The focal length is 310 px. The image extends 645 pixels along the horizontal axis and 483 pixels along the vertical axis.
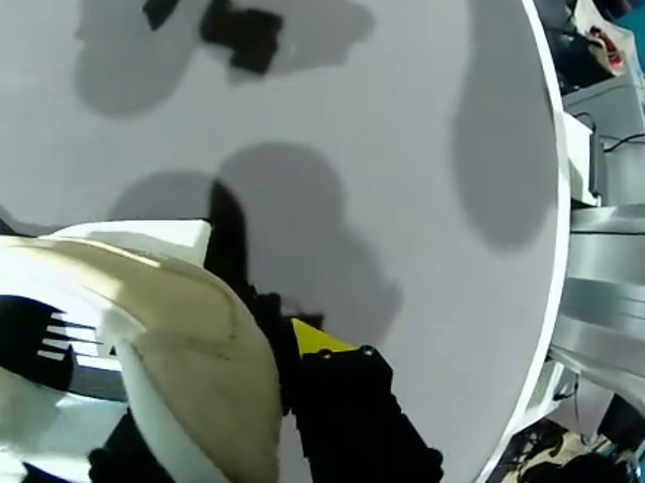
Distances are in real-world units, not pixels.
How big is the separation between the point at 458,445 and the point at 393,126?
0.902 ft

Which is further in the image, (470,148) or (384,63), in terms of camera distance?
(470,148)

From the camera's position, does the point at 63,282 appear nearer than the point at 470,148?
Yes

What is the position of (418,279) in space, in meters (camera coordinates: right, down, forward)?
(0.059, 0.024, 0.184)

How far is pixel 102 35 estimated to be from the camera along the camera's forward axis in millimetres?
118

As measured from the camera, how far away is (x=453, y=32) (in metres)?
0.18

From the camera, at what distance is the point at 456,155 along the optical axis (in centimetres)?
18.6

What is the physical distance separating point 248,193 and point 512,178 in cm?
19.5

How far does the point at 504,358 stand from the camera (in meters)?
0.22

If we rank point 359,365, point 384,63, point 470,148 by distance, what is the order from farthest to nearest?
point 470,148, point 384,63, point 359,365

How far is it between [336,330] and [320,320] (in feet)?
0.04

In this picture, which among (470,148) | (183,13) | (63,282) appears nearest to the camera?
(63,282)

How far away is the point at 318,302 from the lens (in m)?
0.17

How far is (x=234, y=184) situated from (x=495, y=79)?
0.22 m

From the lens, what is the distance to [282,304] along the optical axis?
0.16 m

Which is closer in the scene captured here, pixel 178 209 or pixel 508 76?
pixel 178 209

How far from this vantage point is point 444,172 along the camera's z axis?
184 mm

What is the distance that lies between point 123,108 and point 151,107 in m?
0.02

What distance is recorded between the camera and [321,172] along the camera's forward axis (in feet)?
0.53

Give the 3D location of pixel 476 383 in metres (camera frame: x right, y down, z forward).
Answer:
(0.129, 0.117, 0.211)

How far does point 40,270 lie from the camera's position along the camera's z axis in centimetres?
5.3

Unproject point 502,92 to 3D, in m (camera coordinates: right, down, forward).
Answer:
(0.151, -0.113, 0.198)

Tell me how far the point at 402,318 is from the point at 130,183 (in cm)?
17.3
